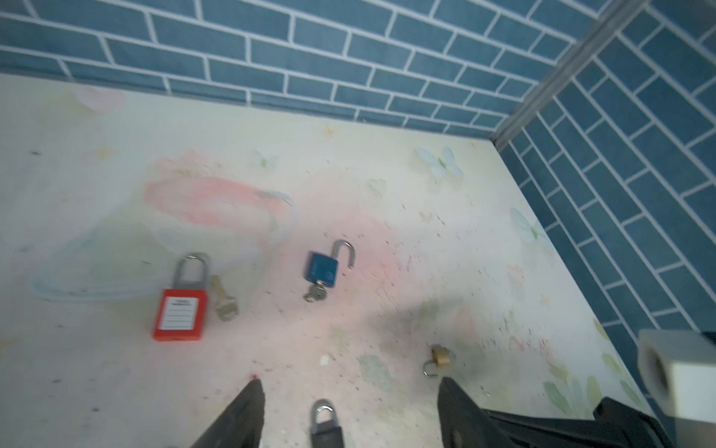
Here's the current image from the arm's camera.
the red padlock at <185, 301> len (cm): 10
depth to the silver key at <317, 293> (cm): 32
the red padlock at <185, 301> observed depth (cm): 26
